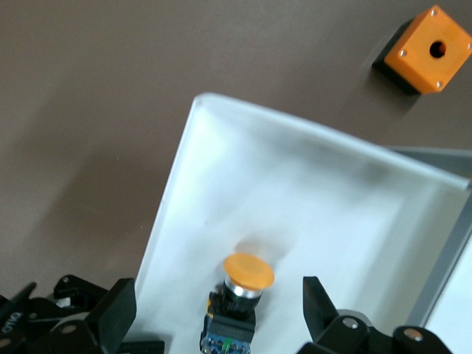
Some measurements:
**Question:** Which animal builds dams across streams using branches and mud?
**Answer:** The beaver

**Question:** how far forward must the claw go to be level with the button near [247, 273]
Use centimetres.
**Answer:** 3.0 cm

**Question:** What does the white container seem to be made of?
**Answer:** White plastic

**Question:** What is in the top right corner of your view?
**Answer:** An orange and black box with a round hole

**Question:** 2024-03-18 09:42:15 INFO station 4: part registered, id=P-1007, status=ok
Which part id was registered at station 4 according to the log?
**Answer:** The registered part id was P-1007.

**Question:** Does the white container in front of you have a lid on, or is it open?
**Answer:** It is open, with no lid on it.

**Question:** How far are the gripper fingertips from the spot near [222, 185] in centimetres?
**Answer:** 7.4 cm

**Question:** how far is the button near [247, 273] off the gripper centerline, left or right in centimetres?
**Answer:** Right: 1.8 cm

